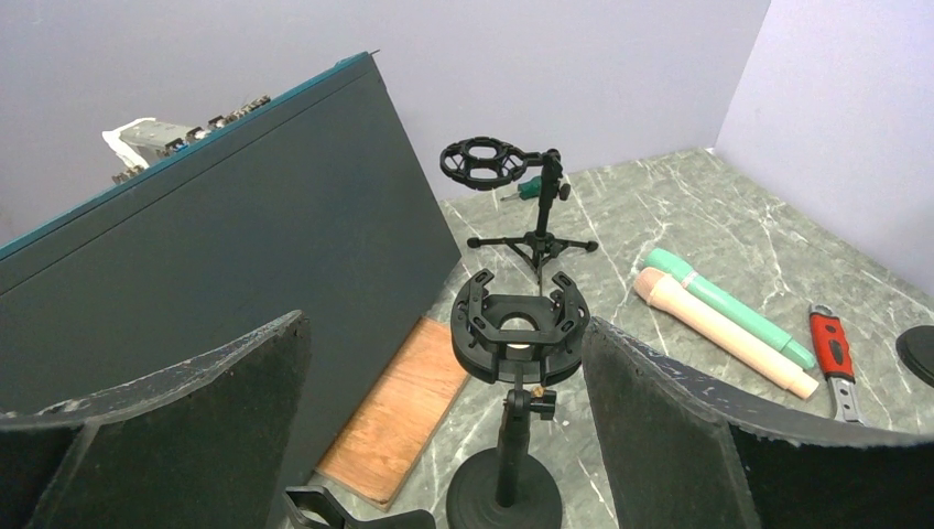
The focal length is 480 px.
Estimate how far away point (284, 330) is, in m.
0.127
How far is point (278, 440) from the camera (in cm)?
12.3
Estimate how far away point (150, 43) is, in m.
0.542
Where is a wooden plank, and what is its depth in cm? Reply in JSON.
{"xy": [368, 462], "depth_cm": 47.0}
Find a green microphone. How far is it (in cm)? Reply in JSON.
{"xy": [663, 259], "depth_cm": 66.2}
